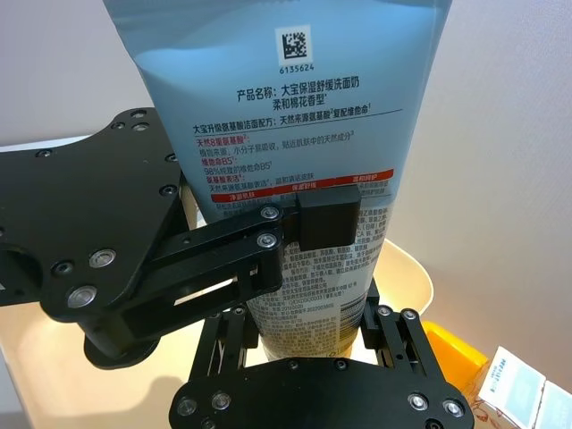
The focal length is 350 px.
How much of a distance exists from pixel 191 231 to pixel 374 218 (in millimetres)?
55

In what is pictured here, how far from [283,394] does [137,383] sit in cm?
24.5

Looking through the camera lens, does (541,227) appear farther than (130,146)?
Yes

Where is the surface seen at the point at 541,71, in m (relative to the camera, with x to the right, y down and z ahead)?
(0.194, -0.109, 0.266)

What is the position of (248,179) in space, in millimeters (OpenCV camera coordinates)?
(-10, -9, 92)

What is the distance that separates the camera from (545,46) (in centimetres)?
26.0

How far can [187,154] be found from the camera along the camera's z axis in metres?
0.09

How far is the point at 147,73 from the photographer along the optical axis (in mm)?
73

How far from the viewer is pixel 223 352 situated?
13.5cm

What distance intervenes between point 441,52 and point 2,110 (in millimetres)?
571

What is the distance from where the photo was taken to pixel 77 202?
9.1 centimetres

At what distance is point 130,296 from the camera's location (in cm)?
7.6

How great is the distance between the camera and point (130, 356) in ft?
0.29

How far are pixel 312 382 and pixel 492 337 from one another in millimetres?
320

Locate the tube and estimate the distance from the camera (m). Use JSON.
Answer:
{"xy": [286, 134], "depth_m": 0.085}

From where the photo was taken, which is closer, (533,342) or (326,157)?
(326,157)

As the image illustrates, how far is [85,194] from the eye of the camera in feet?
0.31
